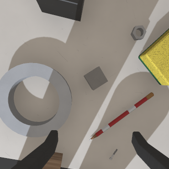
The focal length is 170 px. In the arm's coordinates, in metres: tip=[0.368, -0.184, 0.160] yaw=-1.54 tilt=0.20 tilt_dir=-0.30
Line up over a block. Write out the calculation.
Block: at (95, 78)
Where the gripper would land: (86, 112)
Offset right in the picture ≈ 0.011 m
Offset up in the picture ≈ 0.058 m
Picture right, in the arm's axes = (cos(yaw), sin(yaw)) = (cos(-1.54), sin(-1.54)) = (0.031, -1.000)
Picture up, in the arm's axes = (-sin(yaw), cos(yaw)) = (1.000, 0.031)
Move = offset right * picture right + offset up * picture up = 0.011 * (0.031, -1.000) + 0.058 * (1.000, 0.031) = (0.058, -0.009) m
Target = tip + move = (0.368, -0.184) + (0.058, -0.009) = (0.426, -0.193) m
Length of the move = sqrt(0.058^2 + (-0.009)^2) = 0.059 m
Lined up already (within 0.02 m)? 0.059 >= 0.02, so no
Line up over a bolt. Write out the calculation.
Bolt: at (113, 154)
Where the gripper would land: (86, 112)
Offset right in the picture ≈ 0.049 m
Offset up in the picture ≈ -0.076 m
Picture right, in the arm's axes = (cos(yaw), sin(yaw)) = (cos(-1.54), sin(-1.54)) = (0.031, -1.000)
Picture up, in the arm's axes = (-sin(yaw), cos(yaw)) = (1.000, 0.031)
Move = offset right * picture right + offset up * picture up = 0.049 * (0.031, -1.000) + (-0.076) * (1.000, 0.031) = (-0.074, -0.051) m
Target = tip + move = (0.368, -0.184) + (-0.074, -0.051) = (0.294, -0.235) m
Length of the move = sqrt((-0.074)^2 + (-0.051)^2) = 0.090 m
Lined up already (within 0.02 m)? 0.090 >= 0.02, so no
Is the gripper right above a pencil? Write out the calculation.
Pencil: at (123, 115)
Where the gripper would land: (86, 112)
Offset right in the picture ≈ 0.062 m
Offset up in the picture ≈ -0.004 m
Picture right, in the arm's axes = (cos(yaw), sin(yaw)) = (cos(-1.54), sin(-1.54)) = (0.031, -1.000)
Picture up, in the arm's axes = (-sin(yaw), cos(yaw)) = (1.000, 0.031)
Move = offset right * picture right + offset up * picture up = 0.062 * (0.031, -1.000) + (-0.004) * (1.000, 0.031) = (-0.002, -0.062) m
Target = tip + move = (0.368, -0.184) + (-0.002, -0.062) = (0.366, -0.246) m
Length of the move = sqrt((-0.002)^2 + (-0.062)^2) = 0.062 m
Lined up (within 0.02 m)? 0.062 >= 0.02, so no
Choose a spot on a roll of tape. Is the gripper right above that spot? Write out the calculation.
Roll of tape: at (10, 109)
Where the gripper would land: (86, 112)
Offset right in the picture ≈ -0.118 m
Offset up in the picture ≈ 0.010 m
Picture right, in the arm's axes = (cos(yaw), sin(yaw)) = (cos(-1.54), sin(-1.54)) = (0.031, -1.000)
Picture up, in the arm's axes = (-sin(yaw), cos(yaw)) = (1.000, 0.031)
Move = offset right * picture right + offset up * picture up = -0.118 * (0.031, -1.000) + 0.010 * (1.000, 0.031) = (0.006, 0.118) m
Target = tip + move = (0.368, -0.184) + (0.006, 0.118) = (0.374, -0.066) m
Length of the move = sqrt(0.006^2 + 0.118^2) = 0.118 m
Lined up (within 0.02 m)? 0.118 >= 0.02, so no
